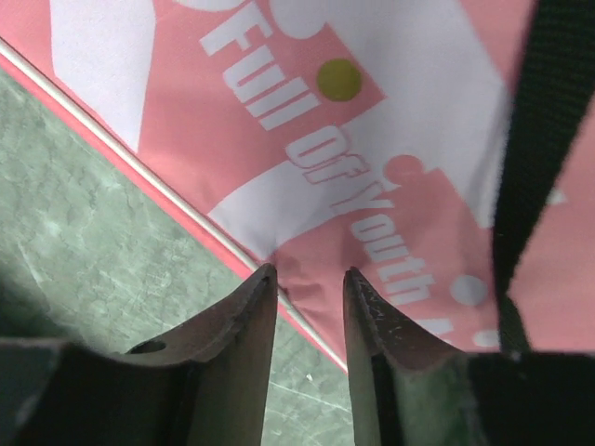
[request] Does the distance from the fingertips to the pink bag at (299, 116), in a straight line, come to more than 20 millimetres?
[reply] yep
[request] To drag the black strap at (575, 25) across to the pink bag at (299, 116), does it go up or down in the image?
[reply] down
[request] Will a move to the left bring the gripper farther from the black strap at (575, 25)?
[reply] yep
